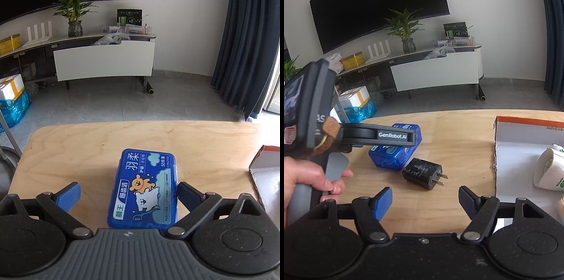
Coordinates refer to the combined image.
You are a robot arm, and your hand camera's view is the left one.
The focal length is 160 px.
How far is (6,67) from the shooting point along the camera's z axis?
2.577 ft

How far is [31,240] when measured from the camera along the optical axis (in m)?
0.043

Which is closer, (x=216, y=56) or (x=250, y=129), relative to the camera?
(x=250, y=129)

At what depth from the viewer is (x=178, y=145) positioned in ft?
0.749

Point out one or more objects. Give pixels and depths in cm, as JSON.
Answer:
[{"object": "blue plastic floss box", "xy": [144, 189], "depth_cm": 13.8}, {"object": "wooden table", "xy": [78, 155], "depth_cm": 19.9}]

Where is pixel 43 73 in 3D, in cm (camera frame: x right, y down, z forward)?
(-74.6, -53.8, 102.8)

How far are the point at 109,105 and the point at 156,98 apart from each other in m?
0.346

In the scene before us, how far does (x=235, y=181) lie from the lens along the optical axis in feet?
0.612

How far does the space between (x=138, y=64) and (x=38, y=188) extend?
91.0 cm

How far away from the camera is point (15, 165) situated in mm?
572

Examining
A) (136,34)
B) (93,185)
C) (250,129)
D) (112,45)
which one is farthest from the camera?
(136,34)

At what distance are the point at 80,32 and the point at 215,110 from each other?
43.87 inches

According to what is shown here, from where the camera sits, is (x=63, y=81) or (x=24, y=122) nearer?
(x=24, y=122)

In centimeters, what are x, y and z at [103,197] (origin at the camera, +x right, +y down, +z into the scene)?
(-3.8, 6.0, 16.0)

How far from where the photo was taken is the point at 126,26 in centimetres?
95.2

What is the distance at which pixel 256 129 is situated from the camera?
0.287 m

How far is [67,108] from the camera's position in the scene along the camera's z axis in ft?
3.144
